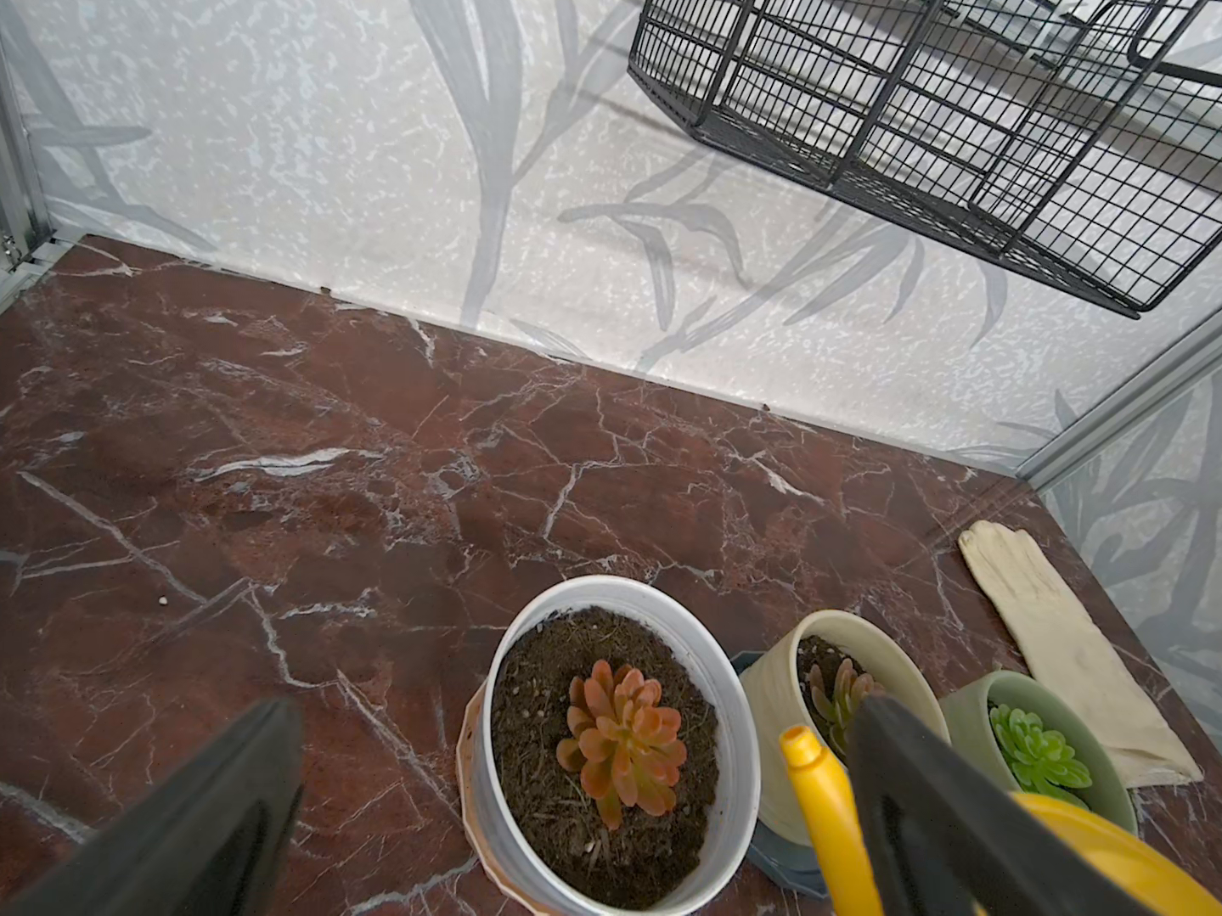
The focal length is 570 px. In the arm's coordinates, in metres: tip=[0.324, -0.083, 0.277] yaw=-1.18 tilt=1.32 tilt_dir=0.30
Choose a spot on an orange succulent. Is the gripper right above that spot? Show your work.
Orange succulent: at (626, 755)
Spot straight below the gripper: below the picture
Error right in the picture ≈ 0.083 m
Error up in the picture ≈ 0.052 m
Picture right, in the arm's axes = (cos(yaw), sin(yaw)) = (cos(-1.18), sin(-1.18)) = (0.381, -0.925)
Picture up, in the arm's axes = (-sin(yaw), cos(yaw)) = (0.925, 0.381)
Move = error right × picture right + error up × picture up = 0.083 × (0.381, -0.925) + 0.052 × (0.925, 0.381) = (0.080, -0.057) m
New position = tip + move = (0.324, -0.083) + (0.080, -0.057) = (0.404, -0.140) m
Distance to move = √(0.080² + (-0.057)²) = 0.098 m
Lined up (within 0.02 m)? 0.098 ≥ 0.02, so no
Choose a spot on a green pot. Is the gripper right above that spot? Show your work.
Green pot: at (1005, 688)
Spot straight below the gripper: below the picture
Error right in the picture ≈ 0.379 m
Error up in the picture ≈ 0.128 m
Picture right, in the arm's axes = (cos(yaw), sin(yaw)) = (cos(-1.18), sin(-1.18)) = (0.381, -0.925)
Picture up, in the arm's axes = (-sin(yaw), cos(yaw)) = (0.925, 0.381)
Move = error right × picture right + error up × picture up = 0.379 × (0.381, -0.925) + 0.128 × (0.925, 0.381) = (0.263, -0.302) m
New position = tip + move = (0.324, -0.083) + (0.263, -0.302) = (0.587, -0.385) m
Distance to move = √(0.263² + (-0.302)²) = 0.400 m
Lined up (within 0.02 m)? 0.400 ≥ 0.02, so no
